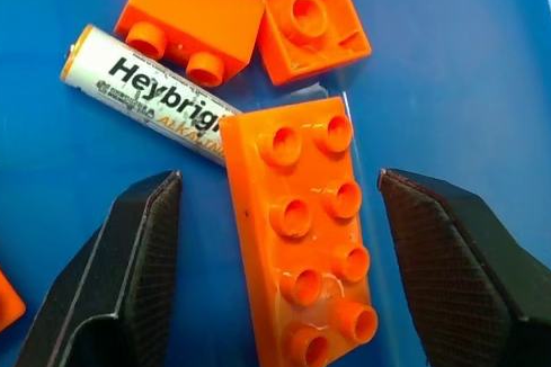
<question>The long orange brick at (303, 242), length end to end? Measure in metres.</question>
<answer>0.057m</answer>
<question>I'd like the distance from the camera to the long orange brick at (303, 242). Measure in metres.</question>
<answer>0.100m</answer>
